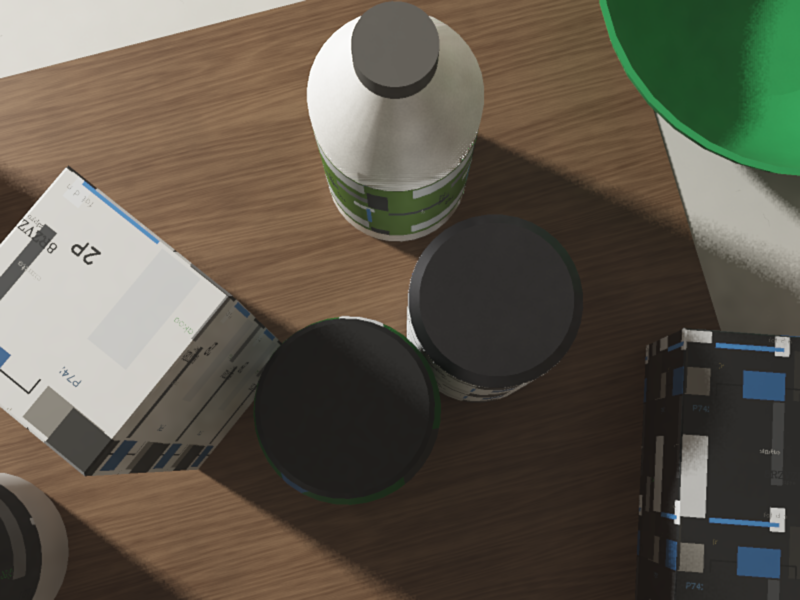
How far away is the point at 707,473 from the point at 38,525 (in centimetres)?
28.6

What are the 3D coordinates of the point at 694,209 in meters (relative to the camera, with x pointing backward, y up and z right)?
(-0.559, 0.044, 0.143)

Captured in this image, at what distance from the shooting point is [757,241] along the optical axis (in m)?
0.56

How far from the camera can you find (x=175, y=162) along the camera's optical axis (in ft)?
1.84

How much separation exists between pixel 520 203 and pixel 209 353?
22.2cm

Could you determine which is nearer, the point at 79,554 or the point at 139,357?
the point at 139,357

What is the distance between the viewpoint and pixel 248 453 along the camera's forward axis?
542 mm

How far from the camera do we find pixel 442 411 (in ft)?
1.79

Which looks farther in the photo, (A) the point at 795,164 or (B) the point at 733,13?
(B) the point at 733,13

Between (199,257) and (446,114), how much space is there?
0.603ft

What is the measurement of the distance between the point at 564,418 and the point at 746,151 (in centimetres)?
15.0

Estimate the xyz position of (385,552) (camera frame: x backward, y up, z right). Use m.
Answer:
(-0.536, -0.118, -0.007)

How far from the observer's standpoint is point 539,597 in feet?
1.75

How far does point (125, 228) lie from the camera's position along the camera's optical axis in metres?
0.36

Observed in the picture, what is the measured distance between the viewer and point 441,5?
572 millimetres

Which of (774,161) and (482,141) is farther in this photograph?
(482,141)

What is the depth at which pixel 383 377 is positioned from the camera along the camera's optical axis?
1.335 feet
